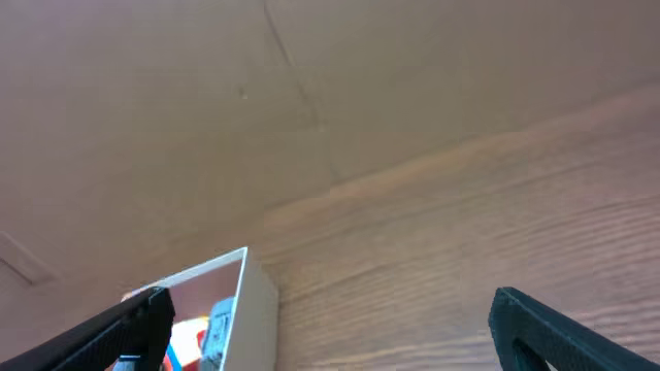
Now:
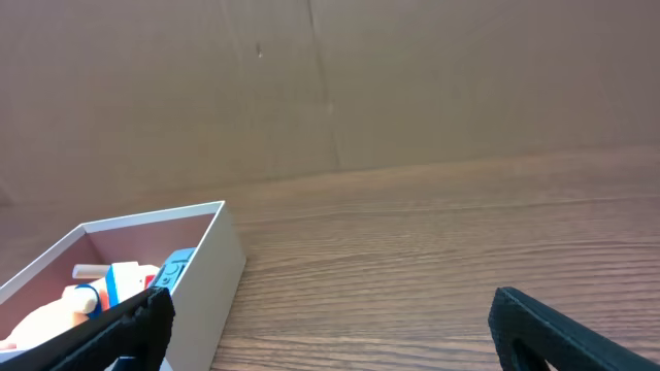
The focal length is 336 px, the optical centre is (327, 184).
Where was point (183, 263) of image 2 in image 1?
[226, 315]
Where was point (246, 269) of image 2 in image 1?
[281, 300]
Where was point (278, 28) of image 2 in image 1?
[255, 66]
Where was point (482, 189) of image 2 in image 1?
[480, 173]
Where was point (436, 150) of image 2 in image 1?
[430, 142]
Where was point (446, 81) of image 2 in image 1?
[423, 78]
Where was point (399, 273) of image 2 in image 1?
[419, 277]
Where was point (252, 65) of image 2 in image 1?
[238, 106]
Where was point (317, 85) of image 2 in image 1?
[303, 109]
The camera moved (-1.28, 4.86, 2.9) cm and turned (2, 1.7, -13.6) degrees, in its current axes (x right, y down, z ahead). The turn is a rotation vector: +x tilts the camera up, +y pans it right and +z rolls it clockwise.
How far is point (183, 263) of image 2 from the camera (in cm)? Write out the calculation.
Same point in image 1: (226, 315)
Lens distortion: small
Without the rotation = (226, 315) rotated by (-2, -1.7, 13.6) degrees = (184, 301)
Parallax in y = 301 - 263 = 38 px
Pixels from centre = 301 - 184 = 117 px
Depth = (focal length × move down - pixels from centre × move ahead) / parallax = (336 × 4.86 - 117 × 2.9) / 38 = (1632.96 - 339.3) / 38 = 1293.66 / 38 = 34.0 cm
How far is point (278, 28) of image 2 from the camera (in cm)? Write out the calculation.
Same point in image 1: (255, 66)
Lens distortion: small
Without the rotation = (255, 66) rotated by (-2, -1.7, 13.6) degrees = (274, 64)
Parallax in y = 64 - 28 = 36 px
Pixels from centre = 64 - 184 = -120 px
Depth = (focal length × move down - pixels from centre × move ahead) / parallax = (336 × 4.86 - (-120) × 2.9) / 36 = (1632.96 - (-348)) / 36 = 1980.96 / 36 = 55.0 cm
